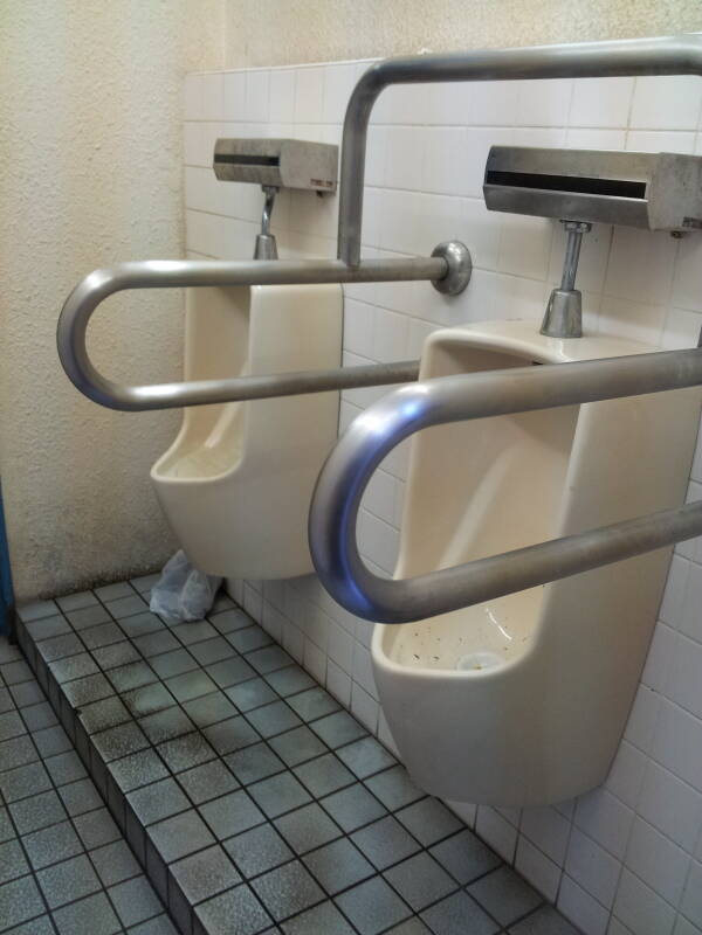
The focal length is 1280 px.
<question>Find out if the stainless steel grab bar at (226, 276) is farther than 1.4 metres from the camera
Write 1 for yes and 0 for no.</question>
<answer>1</answer>
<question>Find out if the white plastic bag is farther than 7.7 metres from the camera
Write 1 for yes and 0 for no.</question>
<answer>0</answer>
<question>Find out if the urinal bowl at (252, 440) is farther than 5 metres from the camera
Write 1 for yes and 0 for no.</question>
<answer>0</answer>
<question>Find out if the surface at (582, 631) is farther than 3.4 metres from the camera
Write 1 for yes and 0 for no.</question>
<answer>0</answer>
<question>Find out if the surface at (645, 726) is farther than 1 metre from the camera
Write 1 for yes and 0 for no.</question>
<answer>1</answer>
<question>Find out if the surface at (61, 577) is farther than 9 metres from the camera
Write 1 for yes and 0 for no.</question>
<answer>0</answer>
